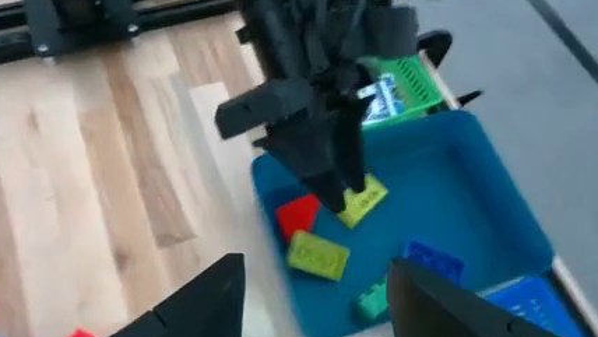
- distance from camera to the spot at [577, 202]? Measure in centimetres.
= 157.3
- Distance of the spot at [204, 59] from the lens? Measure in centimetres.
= 57.2
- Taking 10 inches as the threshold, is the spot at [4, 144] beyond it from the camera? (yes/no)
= Yes
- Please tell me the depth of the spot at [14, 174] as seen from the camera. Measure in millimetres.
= 465
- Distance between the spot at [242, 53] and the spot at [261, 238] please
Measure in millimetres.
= 249
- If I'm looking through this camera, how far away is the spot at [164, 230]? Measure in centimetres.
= 46.0
